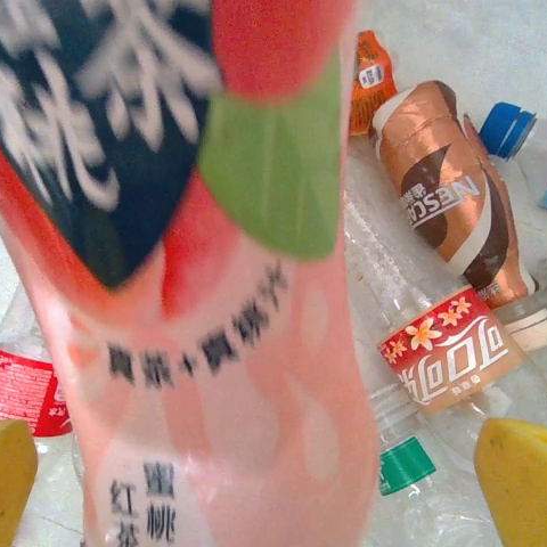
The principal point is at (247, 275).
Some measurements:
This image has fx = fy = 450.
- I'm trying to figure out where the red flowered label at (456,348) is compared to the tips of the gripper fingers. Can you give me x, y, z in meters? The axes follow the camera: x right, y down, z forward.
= (0.101, 0.001, 0.125)
